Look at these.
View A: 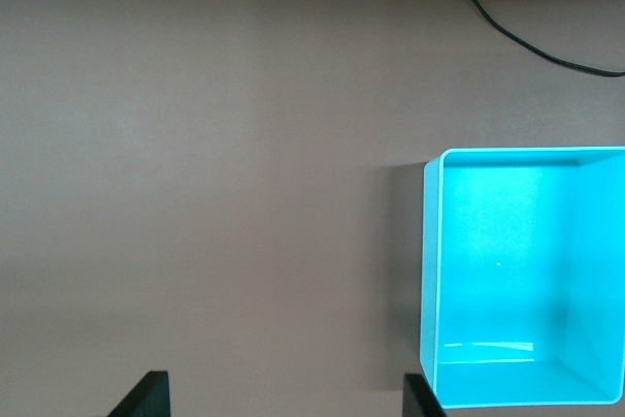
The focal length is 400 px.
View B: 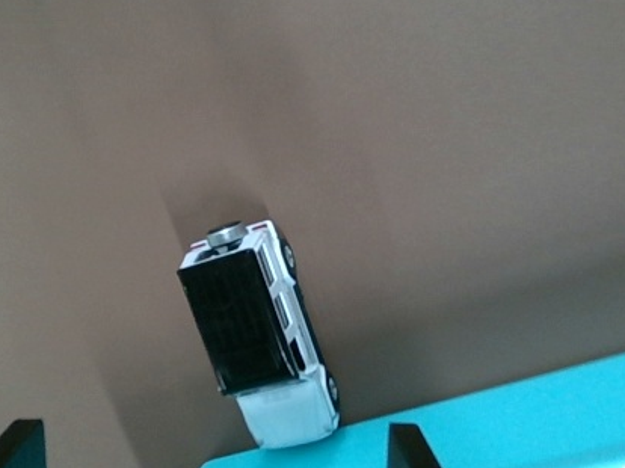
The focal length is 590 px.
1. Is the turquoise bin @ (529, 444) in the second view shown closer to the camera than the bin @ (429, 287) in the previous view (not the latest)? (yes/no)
yes
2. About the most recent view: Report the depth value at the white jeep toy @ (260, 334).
27.3 cm
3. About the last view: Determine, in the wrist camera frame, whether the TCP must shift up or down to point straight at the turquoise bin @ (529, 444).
down
